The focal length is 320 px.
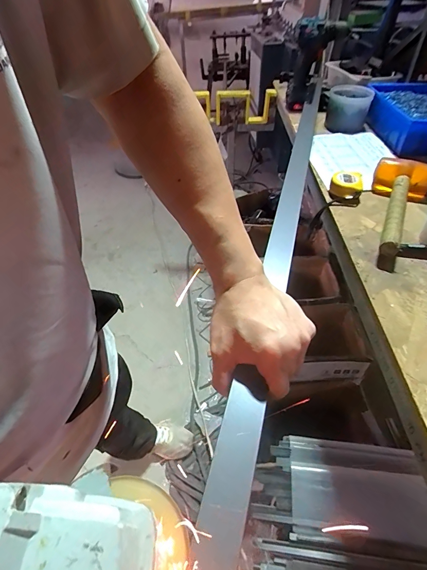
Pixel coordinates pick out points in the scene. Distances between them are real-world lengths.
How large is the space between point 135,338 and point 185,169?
4.269 ft

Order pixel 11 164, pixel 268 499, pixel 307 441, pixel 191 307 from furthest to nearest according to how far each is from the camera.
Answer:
pixel 191 307, pixel 307 441, pixel 268 499, pixel 11 164

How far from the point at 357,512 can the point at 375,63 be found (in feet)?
4.672

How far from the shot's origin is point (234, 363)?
12.10 inches

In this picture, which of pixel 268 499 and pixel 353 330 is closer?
pixel 268 499

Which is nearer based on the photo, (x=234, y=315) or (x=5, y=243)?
(x=5, y=243)

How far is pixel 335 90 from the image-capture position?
916 mm

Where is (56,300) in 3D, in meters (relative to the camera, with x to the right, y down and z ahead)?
(-0.117, 0.011, 0.240)

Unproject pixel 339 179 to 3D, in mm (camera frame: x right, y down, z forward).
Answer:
(260, -218, 668)

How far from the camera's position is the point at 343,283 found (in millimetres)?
1023

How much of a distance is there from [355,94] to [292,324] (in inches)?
34.24

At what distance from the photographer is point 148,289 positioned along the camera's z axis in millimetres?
1849

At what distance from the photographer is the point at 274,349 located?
285mm

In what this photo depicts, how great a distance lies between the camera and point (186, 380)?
136.4 centimetres

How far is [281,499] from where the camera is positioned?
667 mm

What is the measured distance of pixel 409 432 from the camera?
1.270 ft

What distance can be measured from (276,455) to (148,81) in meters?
0.750

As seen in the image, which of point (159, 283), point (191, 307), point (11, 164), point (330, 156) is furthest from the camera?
point (159, 283)

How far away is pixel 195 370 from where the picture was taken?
1.402 m

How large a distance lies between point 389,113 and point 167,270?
1334mm

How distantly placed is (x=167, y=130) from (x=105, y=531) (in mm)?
303

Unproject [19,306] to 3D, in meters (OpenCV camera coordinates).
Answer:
(-0.126, 0.014, 0.210)

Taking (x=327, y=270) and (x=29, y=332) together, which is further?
(x=327, y=270)
